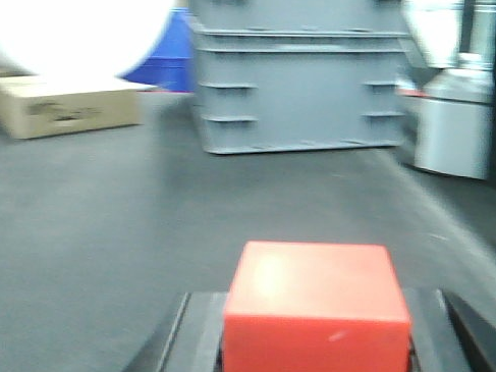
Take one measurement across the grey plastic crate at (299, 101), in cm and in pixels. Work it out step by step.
True span: about 21.4 cm
Endpoints: (299, 36), (299, 149)
Span in the image = 149 - 36 = 113 px
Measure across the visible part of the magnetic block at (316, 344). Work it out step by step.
True span: about 3.3 cm
Endpoints: (222, 344), (409, 344)
Span in the image = 409 - 222 = 187 px
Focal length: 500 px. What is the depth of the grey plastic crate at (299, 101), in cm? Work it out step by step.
Distance = focal length * true span / span in the image = 500 * 21.4 / 113 = 94.7 cm
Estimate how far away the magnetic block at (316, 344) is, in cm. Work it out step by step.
Distance = focal length * true span / span in the image = 500 * 3.3 / 187 = 8.8 cm
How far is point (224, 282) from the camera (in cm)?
56.1
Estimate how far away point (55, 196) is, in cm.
76.8
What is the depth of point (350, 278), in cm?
9.8
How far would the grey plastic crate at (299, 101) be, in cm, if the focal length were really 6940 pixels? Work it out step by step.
Distance = focal length * true span / span in the image = 6940 * 21.4 / 113 = 1314.3 cm
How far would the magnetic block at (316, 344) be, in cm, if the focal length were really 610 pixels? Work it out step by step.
Distance = focal length * true span / span in the image = 610 * 3.3 / 187 = 10.8 cm
